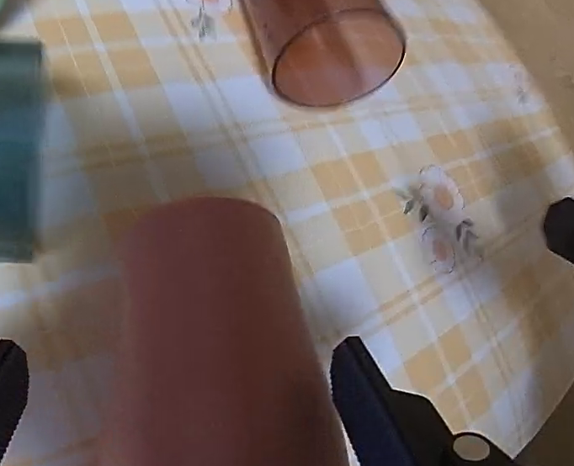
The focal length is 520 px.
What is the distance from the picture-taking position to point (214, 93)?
0.762ft

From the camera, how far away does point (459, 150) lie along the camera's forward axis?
323mm

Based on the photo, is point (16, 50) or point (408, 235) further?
point (408, 235)

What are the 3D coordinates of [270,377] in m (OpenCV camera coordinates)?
(-0.003, 0.033, 0.117)

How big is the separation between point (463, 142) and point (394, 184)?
3.61 inches

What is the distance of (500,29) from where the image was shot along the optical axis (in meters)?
0.479

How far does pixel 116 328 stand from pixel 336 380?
8.5 cm

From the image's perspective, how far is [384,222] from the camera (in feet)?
0.840

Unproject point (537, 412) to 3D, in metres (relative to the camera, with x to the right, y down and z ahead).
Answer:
(0.153, 0.105, 0.269)

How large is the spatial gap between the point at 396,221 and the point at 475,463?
0.625 ft

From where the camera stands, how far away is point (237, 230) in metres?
0.143

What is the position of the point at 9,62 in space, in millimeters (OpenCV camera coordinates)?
(-69, -44, 113)

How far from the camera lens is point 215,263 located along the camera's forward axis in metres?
0.134

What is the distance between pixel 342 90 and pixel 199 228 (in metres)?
0.149

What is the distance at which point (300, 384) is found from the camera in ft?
0.398

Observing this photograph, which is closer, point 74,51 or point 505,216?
point 74,51

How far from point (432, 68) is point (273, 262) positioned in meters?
0.267

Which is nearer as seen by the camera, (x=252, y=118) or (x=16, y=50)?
(x=16, y=50)

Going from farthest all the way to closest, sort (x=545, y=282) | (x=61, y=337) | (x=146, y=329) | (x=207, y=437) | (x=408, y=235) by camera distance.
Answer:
(x=545, y=282)
(x=408, y=235)
(x=61, y=337)
(x=146, y=329)
(x=207, y=437)

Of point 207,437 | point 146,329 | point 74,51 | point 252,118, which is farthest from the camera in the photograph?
point 252,118

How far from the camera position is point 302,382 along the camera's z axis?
0.402ft

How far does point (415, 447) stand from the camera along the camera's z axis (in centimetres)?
8.2

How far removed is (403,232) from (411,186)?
3.3cm
